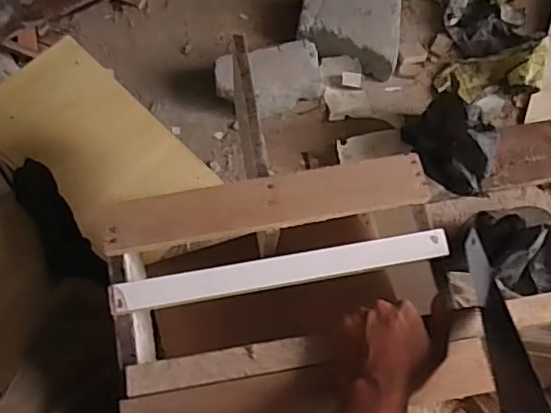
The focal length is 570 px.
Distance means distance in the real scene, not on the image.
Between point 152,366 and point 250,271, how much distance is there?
14.0 cm

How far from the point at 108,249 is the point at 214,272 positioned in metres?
0.111

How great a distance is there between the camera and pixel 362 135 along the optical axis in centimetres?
105.8

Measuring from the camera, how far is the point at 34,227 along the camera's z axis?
836mm

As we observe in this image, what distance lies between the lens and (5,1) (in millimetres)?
1096

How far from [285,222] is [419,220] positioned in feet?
0.482

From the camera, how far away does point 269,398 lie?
1.735 feet

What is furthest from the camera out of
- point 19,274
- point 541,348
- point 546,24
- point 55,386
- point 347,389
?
point 546,24

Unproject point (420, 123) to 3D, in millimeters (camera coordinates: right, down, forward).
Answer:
(266, -152, 1049)

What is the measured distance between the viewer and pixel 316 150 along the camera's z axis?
41.46 inches

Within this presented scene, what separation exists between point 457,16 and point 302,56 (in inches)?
14.84

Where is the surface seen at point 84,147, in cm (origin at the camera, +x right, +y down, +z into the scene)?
(-31.9, -9.9, 93.0)

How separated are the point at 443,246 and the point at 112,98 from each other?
2.045 feet

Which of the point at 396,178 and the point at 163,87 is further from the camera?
the point at 163,87

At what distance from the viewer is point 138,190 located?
94.8cm

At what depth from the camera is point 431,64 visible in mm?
1157

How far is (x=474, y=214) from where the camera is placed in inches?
38.88

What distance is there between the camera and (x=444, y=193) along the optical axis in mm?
1020

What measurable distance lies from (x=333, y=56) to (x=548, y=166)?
45.0 cm

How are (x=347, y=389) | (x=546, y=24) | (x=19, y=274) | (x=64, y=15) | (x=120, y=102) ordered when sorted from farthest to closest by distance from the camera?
(x=546, y=24) → (x=64, y=15) → (x=120, y=102) → (x=19, y=274) → (x=347, y=389)

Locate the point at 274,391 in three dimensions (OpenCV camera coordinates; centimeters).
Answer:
(-0.1, 17.2, 53.0)

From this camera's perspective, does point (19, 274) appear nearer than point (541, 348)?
No

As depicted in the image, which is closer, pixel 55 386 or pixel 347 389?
pixel 347 389
